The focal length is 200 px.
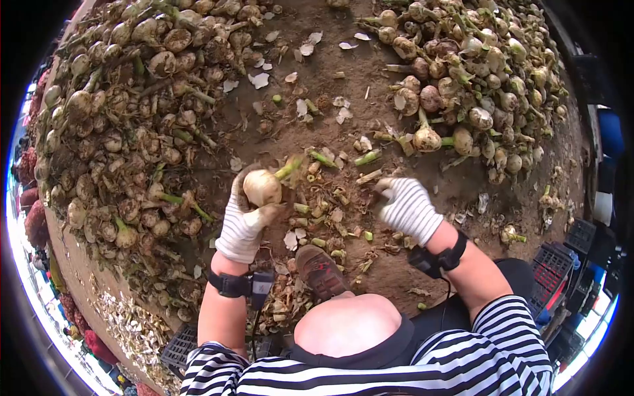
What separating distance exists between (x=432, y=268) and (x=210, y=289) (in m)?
0.357

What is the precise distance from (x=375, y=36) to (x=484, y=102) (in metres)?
0.298

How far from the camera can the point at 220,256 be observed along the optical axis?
26.8 cm

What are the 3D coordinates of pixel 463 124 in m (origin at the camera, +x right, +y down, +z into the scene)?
(0.331, -0.182, 0.355)

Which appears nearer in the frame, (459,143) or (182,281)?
(459,143)

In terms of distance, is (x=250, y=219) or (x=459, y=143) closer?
(x=250, y=219)

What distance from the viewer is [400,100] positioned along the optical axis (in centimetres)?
36.3

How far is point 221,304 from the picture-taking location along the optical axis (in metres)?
0.250

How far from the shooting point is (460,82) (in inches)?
10.46

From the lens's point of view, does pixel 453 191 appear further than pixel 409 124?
Yes

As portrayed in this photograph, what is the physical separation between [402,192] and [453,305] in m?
0.357

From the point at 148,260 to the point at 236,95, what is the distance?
51.3 cm

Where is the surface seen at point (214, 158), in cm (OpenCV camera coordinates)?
(-25.1, -10.8, 43.5)

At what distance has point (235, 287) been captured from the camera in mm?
267

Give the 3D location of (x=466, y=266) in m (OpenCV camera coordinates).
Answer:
(0.217, 0.093, 0.233)

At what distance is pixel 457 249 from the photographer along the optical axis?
241 mm

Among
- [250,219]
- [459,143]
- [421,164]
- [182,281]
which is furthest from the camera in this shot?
[182,281]

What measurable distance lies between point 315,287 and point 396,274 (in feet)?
0.738

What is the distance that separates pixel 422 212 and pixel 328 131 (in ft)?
0.862

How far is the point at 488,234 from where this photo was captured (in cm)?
49.3

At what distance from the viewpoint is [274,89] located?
0.399 metres

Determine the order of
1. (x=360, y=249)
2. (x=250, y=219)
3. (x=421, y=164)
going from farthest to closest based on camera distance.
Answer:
(x=360, y=249) > (x=421, y=164) > (x=250, y=219)

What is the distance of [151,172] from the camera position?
373 mm
